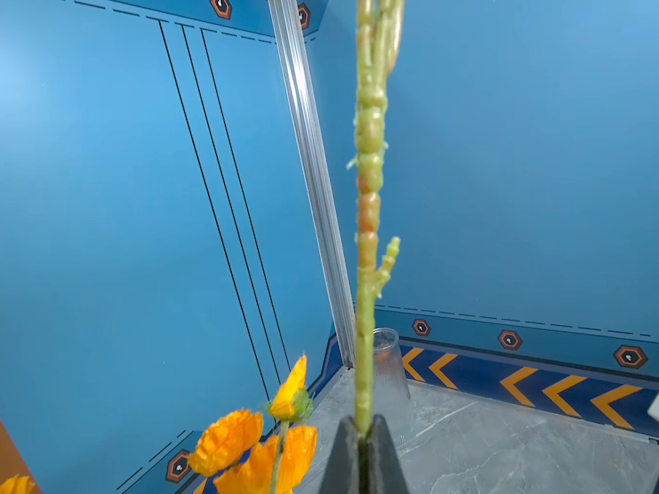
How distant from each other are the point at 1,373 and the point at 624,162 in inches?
33.50

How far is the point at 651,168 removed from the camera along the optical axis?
434 mm

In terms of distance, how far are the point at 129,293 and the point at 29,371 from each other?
0.419 ft

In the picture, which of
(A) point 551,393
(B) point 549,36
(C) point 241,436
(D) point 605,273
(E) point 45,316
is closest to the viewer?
(C) point 241,436

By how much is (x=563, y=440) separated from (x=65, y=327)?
77.6 cm

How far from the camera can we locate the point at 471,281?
2.151ft

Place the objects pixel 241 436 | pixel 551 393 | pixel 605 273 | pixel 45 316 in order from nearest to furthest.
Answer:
pixel 241 436 → pixel 45 316 → pixel 605 273 → pixel 551 393

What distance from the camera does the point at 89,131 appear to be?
0.46 metres

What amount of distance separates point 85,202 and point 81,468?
0.32 meters

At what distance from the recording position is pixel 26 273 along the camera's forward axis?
1.363 ft

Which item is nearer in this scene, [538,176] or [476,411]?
[538,176]

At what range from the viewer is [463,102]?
0.56 meters

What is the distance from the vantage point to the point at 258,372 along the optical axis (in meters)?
0.68

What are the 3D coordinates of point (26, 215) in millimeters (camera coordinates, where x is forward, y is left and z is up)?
(414, 346, 34)

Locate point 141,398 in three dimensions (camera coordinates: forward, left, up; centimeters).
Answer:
(51.2, 27.4, -20.9)

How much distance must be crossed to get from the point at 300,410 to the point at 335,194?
670mm

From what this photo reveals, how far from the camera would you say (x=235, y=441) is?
17.5 centimetres

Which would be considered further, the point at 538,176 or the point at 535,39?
the point at 538,176

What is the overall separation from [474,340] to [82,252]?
0.71 m

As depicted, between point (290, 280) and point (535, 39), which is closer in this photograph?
point (535, 39)

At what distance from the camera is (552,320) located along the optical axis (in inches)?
22.88

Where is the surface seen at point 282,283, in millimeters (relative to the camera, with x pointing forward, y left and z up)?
(736, 100, -75)

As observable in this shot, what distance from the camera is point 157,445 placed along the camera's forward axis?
1.737 ft
